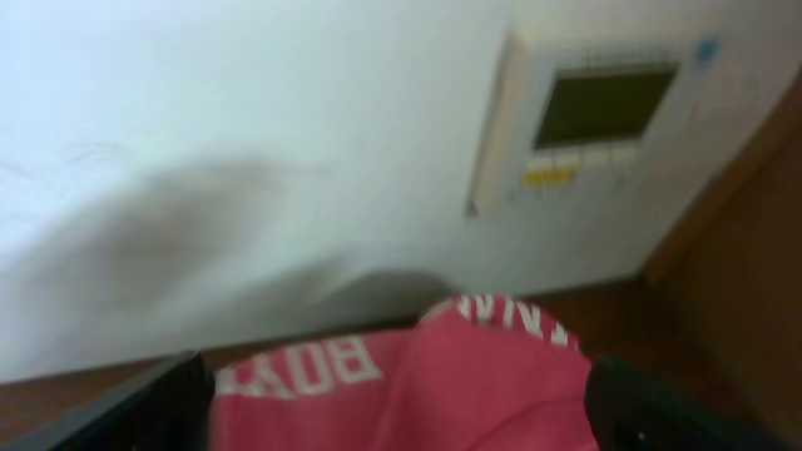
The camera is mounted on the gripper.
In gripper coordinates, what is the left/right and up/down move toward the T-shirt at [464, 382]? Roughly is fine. It's 4 centimetres right and 10 centimetres down.
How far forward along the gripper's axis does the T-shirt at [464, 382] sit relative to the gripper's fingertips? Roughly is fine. The T-shirt at [464, 382]: 9 centimetres.
